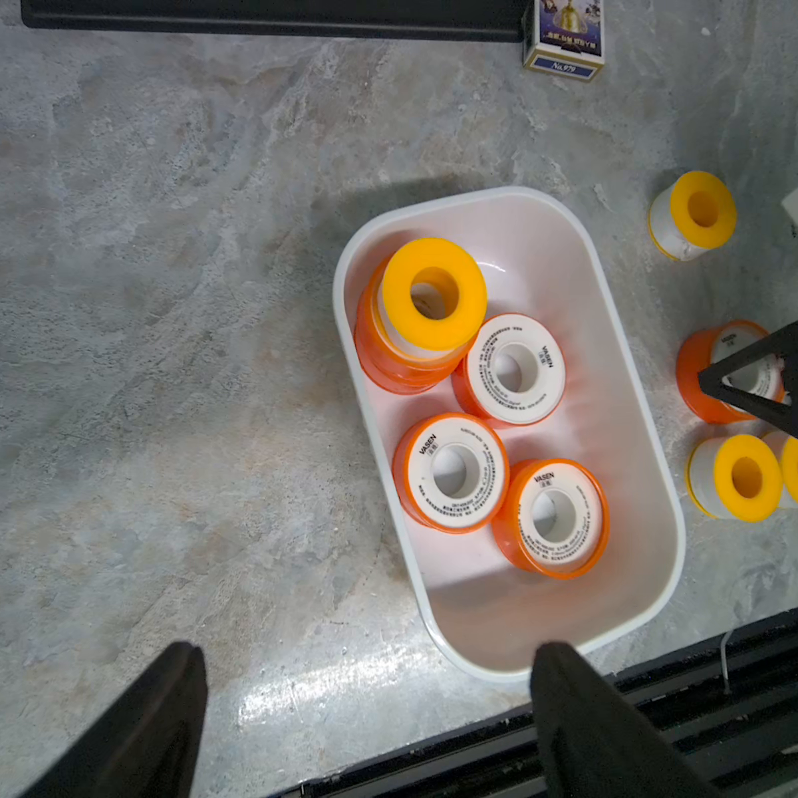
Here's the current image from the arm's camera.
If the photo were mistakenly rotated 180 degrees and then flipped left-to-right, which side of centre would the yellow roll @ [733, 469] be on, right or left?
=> Right.
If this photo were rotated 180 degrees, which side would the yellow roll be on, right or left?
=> Left.
